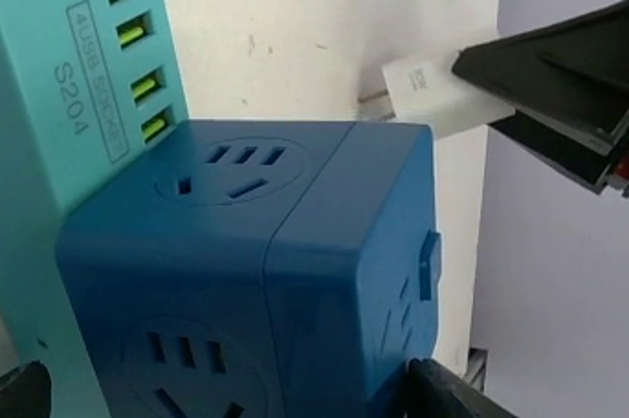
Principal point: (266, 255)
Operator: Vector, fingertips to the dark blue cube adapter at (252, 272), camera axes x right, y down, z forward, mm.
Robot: (6, -22, -33)
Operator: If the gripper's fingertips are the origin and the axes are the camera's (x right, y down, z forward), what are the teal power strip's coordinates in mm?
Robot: (-34, -65, -24)
